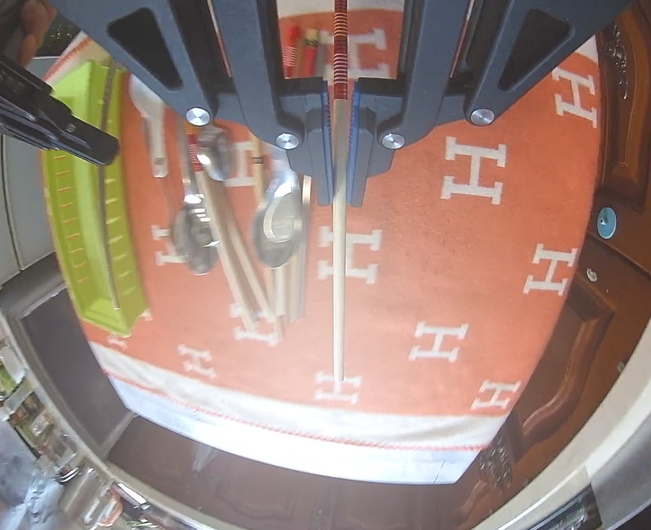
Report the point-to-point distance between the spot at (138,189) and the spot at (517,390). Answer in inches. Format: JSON {"estimate_in": 17.8}
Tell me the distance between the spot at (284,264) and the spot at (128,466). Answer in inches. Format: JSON {"estimate_in": 40.9}
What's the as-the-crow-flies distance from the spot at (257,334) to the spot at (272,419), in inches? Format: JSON {"estimate_in": 5.7}
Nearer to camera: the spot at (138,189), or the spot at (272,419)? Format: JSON {"estimate": "spot at (138,189)"}
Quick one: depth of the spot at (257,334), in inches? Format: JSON {"estimate_in": 11.0}
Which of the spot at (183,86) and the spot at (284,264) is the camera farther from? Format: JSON {"estimate": "spot at (284,264)"}
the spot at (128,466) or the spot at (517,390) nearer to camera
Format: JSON {"estimate": "spot at (517,390)"}
